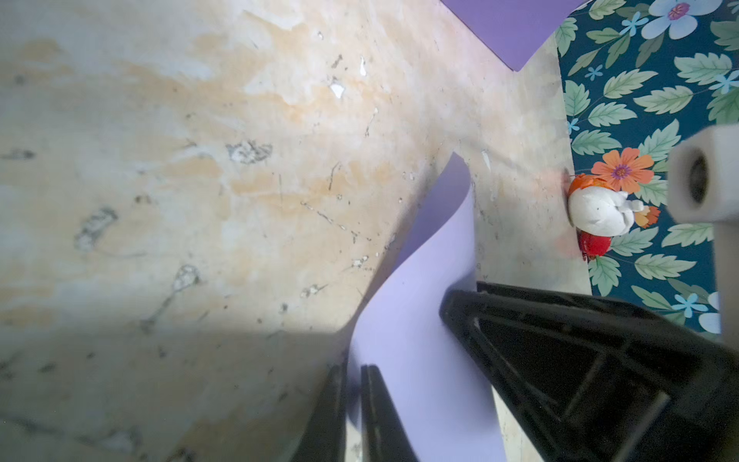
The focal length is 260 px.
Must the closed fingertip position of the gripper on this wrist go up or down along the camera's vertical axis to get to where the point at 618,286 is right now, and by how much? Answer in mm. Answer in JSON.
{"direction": "down", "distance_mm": 44}

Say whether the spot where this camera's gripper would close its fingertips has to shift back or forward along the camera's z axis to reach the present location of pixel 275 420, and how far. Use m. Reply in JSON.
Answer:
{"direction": "back", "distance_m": 0.021}

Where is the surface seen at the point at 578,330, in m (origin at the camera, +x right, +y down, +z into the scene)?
(0.078, 0.032, 0.090)

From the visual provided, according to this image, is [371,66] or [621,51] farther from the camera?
[621,51]

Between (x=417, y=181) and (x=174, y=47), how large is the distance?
103mm

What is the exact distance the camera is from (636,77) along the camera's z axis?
0.464 meters

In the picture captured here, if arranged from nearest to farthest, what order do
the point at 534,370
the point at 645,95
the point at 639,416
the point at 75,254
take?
the point at 75,254 < the point at 639,416 < the point at 534,370 < the point at 645,95

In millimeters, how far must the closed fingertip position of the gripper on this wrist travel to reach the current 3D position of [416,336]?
30

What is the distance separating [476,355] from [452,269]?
0.037 meters

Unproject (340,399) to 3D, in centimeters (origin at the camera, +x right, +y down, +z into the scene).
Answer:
(-0.5, 4.7, 7.7)

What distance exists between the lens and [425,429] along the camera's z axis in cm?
10.6

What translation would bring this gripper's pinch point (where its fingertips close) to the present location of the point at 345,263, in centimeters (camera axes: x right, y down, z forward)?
(-0.4, -3.9, 0.1)

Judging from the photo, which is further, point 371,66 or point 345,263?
point 371,66

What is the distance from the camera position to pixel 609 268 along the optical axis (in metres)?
0.491

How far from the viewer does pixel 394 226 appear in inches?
4.56

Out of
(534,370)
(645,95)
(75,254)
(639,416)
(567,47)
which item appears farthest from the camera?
(567,47)

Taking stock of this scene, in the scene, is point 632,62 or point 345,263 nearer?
point 345,263

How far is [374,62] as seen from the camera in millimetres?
120

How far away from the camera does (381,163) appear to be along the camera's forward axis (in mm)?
115

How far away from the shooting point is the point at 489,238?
185mm

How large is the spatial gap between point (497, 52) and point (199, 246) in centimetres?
28.4

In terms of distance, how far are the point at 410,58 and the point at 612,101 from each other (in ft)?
1.944

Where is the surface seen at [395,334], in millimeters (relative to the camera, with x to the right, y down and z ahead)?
(16, 38, 102)

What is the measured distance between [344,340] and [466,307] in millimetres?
61

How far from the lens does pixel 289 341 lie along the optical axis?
80 mm

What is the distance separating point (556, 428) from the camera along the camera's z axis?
0.092 metres

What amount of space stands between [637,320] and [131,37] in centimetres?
17.0
